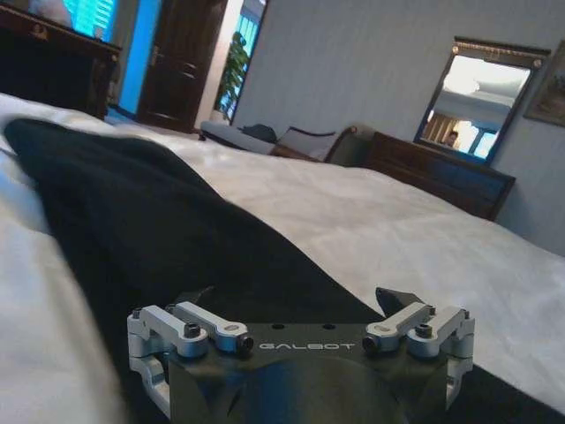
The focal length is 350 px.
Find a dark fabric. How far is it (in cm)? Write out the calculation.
Location: (259, 132)
Opposite edges: (245, 126), (276, 137)
Size in pixels = √((276 − 245)² + (137 − 126)²) = 33 px
True size ≈ 40.6 cm
Depth = focal length × true size ÷ size in pixels = 350 × 40.6 ÷ 33 = 430.6 cm
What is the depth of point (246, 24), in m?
4.974
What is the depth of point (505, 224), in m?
2.979
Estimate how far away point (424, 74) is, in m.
3.290
